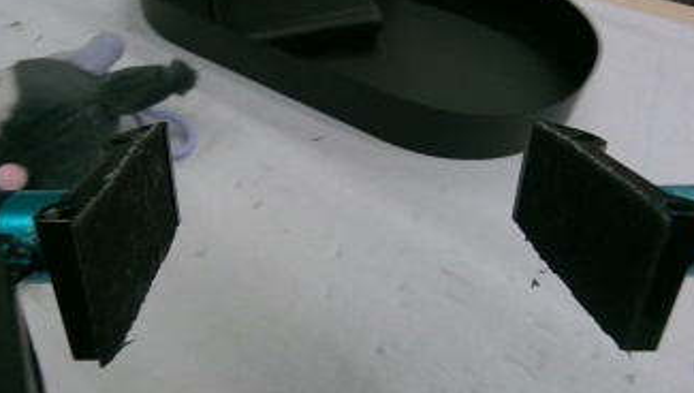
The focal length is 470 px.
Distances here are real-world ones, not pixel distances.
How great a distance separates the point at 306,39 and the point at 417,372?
0.19 metres

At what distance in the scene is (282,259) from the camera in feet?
0.62

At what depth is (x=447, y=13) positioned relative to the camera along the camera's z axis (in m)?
0.32

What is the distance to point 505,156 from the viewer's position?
23.6 centimetres

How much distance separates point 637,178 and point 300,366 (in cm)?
12.1

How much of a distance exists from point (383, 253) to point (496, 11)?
20.4cm

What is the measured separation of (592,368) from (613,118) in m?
0.15

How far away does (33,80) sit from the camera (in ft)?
0.53

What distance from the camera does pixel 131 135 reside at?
0.09 m

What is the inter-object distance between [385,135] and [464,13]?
0.451 ft

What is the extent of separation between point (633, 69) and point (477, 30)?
0.310 feet

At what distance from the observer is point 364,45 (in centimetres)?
28.8

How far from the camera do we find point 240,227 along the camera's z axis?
19.8 centimetres

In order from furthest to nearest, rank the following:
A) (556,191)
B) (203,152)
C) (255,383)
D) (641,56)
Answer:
(641,56)
(203,152)
(255,383)
(556,191)

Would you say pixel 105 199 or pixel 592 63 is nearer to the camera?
pixel 105 199

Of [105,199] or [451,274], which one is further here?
[451,274]

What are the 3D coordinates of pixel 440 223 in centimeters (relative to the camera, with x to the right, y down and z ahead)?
(4.1, 1.1, 20.8)

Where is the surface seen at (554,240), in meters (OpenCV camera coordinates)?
(0.043, 0.009, 0.102)

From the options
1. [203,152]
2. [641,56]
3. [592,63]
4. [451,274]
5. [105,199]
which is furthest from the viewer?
[641,56]

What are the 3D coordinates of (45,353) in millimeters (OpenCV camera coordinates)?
(-107, 56, 158)

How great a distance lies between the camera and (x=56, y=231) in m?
0.07

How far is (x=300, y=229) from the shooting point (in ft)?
0.66
